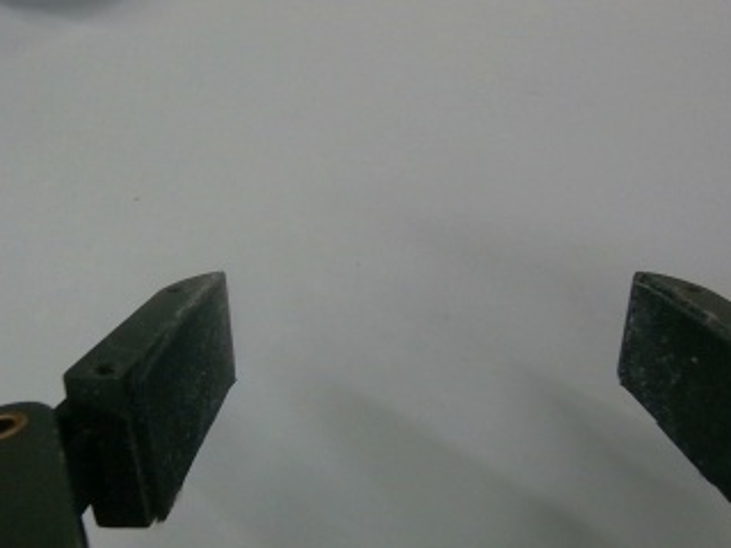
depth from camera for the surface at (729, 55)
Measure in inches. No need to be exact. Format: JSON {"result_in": 7}
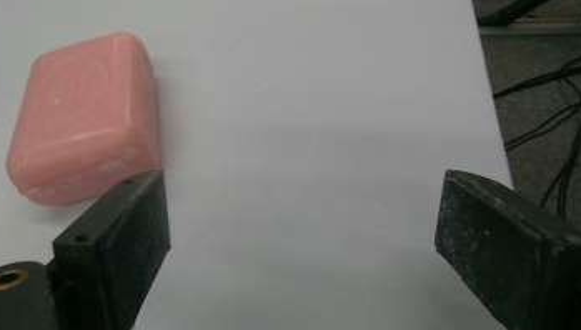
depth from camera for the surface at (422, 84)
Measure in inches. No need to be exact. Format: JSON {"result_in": 6}
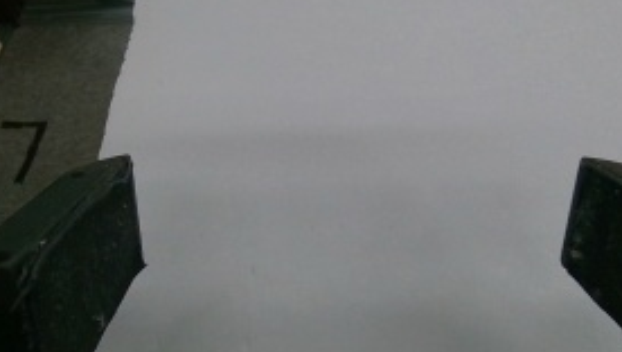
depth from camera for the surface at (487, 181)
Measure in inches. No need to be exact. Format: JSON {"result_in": 7}
